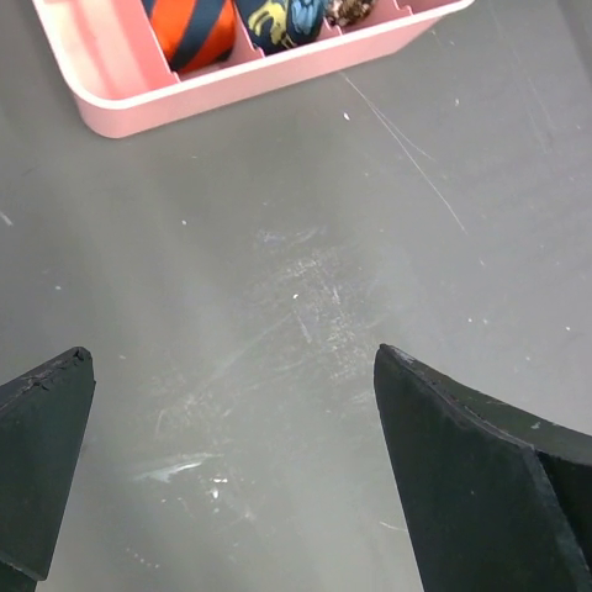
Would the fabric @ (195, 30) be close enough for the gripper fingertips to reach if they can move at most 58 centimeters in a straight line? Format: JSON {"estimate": true}
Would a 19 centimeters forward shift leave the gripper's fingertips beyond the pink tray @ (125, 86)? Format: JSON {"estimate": false}
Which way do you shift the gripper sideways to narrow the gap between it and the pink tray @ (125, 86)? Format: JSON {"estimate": "left"}
